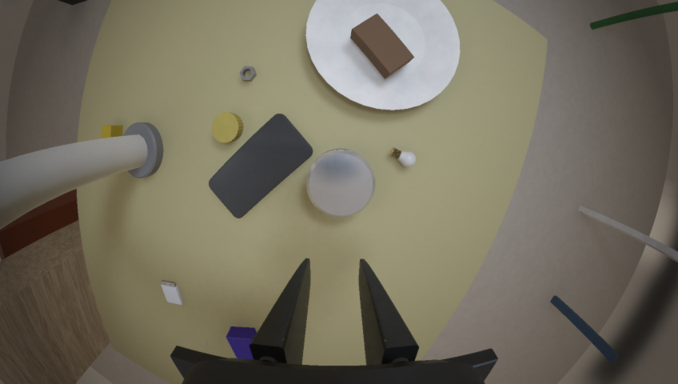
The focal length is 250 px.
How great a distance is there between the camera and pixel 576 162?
1190 mm

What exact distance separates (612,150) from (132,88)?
2818 millimetres

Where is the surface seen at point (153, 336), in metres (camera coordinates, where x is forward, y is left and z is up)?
(0.420, 0.461, -0.358)

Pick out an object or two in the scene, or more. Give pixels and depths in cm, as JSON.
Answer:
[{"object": "box", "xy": [380, 46], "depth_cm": 25.6}, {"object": "plug", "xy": [171, 292], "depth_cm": 37.0}, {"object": "can", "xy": [340, 183], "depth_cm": 29.8}, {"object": "cap", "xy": [227, 127], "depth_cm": 29.5}, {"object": "nut", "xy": [245, 70], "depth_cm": 29.0}, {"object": "phone", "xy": [260, 166], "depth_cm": 31.8}]

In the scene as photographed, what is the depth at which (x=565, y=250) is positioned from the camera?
136.0 cm

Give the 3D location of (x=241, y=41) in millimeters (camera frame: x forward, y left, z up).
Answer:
(283, 135, 210)

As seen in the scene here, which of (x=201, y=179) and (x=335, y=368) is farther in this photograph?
(x=201, y=179)

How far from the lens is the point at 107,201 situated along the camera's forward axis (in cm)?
33.6

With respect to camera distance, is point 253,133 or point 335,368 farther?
point 253,133

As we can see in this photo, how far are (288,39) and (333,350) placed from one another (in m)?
0.529

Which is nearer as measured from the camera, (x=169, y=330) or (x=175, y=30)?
(x=175, y=30)

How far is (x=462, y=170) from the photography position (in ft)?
1.085

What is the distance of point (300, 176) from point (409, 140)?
0.155 metres

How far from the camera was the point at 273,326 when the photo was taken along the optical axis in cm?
6.6

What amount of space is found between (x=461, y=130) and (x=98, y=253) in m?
0.760

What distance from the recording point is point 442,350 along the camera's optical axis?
1537 millimetres

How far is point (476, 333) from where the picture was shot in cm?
150.7

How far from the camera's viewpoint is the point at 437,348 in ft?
5.005
